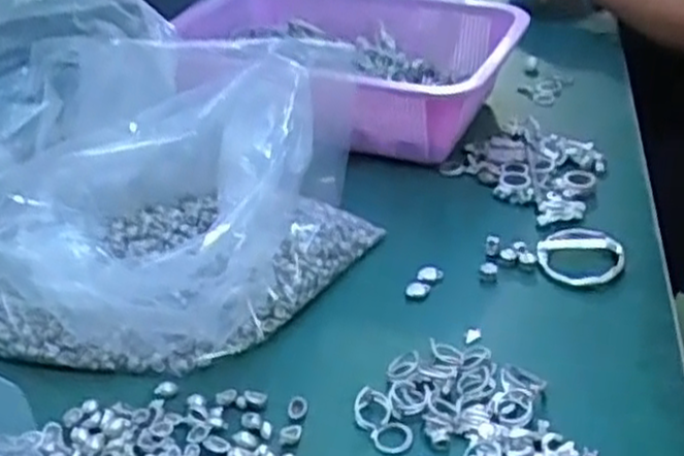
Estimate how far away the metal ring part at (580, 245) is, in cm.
58.7
